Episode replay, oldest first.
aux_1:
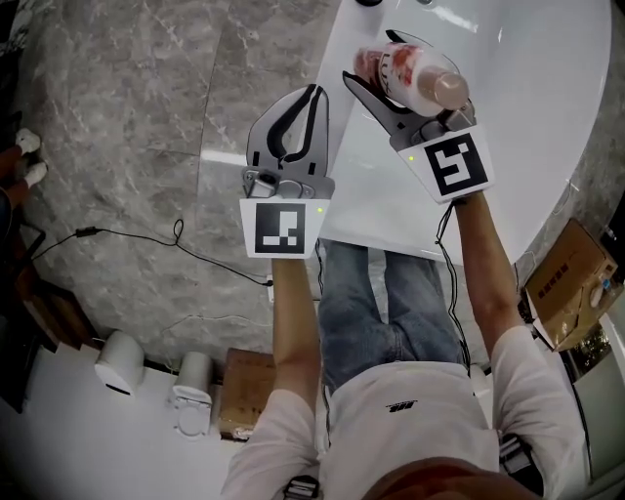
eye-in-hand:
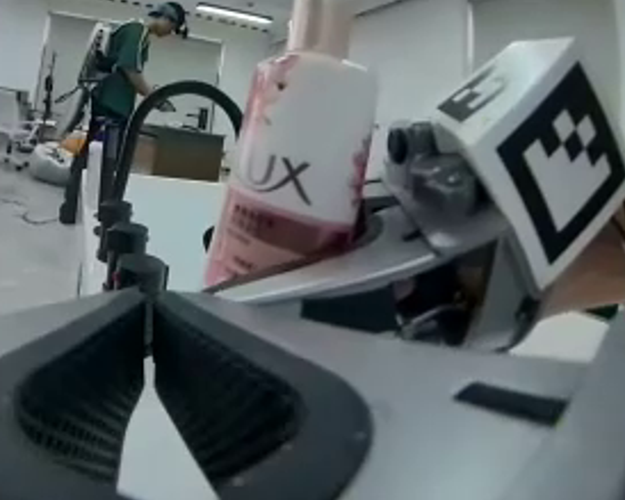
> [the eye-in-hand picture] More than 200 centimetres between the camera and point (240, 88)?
Yes.
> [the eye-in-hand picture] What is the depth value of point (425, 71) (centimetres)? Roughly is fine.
Point (425, 71) sits about 425 centimetres away.
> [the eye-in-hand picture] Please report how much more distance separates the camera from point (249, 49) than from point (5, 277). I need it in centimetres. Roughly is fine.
About 323 centimetres.
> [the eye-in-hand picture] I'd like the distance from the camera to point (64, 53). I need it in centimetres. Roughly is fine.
Somewhere near 323 centimetres.
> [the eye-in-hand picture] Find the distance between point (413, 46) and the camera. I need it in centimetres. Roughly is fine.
Somewhere near 427 centimetres.
